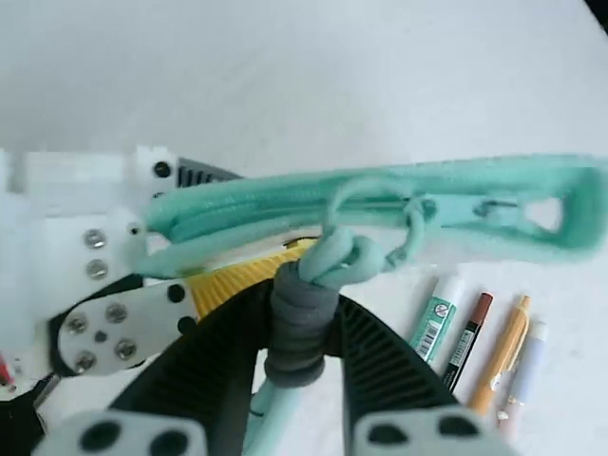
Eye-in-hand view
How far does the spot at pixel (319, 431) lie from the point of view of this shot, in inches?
Approx. 12.0 inches
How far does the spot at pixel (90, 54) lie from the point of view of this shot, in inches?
Approx. 12.4 inches
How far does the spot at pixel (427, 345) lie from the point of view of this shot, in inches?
Approx. 12.2 inches
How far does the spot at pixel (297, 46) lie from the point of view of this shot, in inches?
Approx. 13.7 inches
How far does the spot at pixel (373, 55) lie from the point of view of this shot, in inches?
Approx. 14.1 inches
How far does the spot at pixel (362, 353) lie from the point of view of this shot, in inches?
Approx. 4.0 inches
